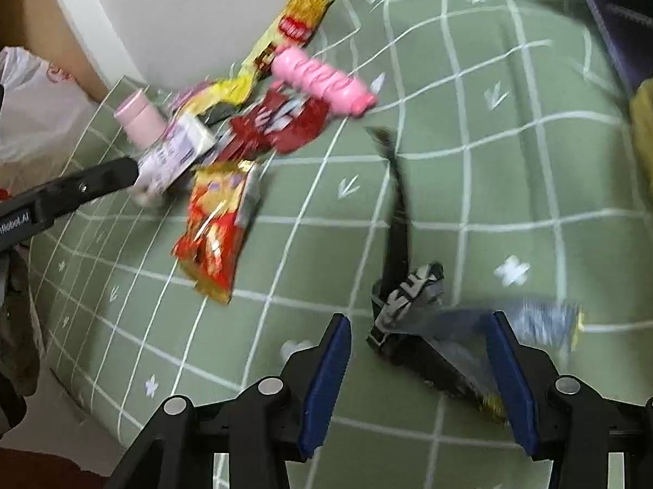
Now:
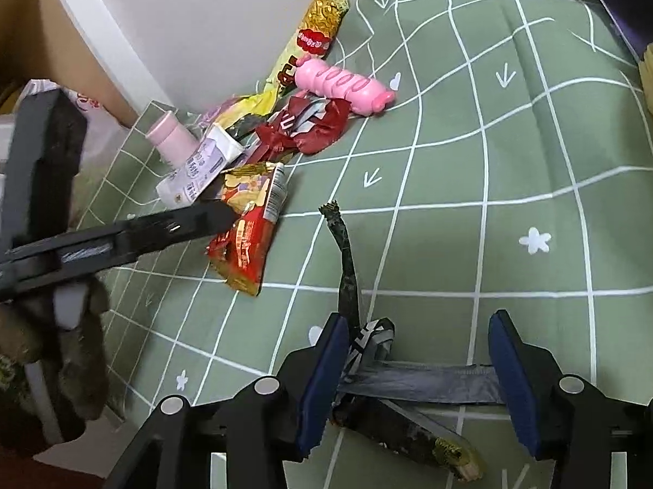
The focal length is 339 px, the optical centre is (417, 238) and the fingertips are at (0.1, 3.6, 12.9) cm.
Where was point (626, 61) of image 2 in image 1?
[618, 92]
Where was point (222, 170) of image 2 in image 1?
[193, 163]
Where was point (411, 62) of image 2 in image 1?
[397, 65]
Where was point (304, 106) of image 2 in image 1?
[281, 102]
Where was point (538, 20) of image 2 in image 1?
[536, 42]
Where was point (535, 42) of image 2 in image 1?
[531, 67]
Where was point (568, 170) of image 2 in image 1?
[551, 204]
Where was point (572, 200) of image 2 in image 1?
[552, 235]
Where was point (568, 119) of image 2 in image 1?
[557, 153]
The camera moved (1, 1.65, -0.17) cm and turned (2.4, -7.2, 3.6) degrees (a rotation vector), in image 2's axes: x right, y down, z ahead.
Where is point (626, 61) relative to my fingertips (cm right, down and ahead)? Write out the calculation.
Same point in image 1: (618, 92)
Lens distortion: too large to triangulate
Estimated depth ≈ 15.7 cm
Right of the camera ≈ 12.8 cm
Down from the camera ≈ -10.9 cm
From the fingertips = (right, down, depth) - fingertips = (12.8, -10.9, 15.7) - (0.1, 3.6, 12.9) = (12.7, -14.5, 2.8) cm
Would the fingertips close on that exact spot? no
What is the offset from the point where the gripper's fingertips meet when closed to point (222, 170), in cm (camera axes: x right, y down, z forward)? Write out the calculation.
Same point in image 1: (193, 163)
Lens distortion: too large to triangulate
Estimated depth ≈ 23.2 cm
Right of the camera ≈ -15.4 cm
Down from the camera ≈ -5.4 cm
From the fingertips = (right, down, depth) - fingertips = (-15.4, -5.4, 23.2) - (0.1, 3.6, 12.9) = (-15.5, -9.0, 10.3) cm
Would the fingertips close on that exact spot? no
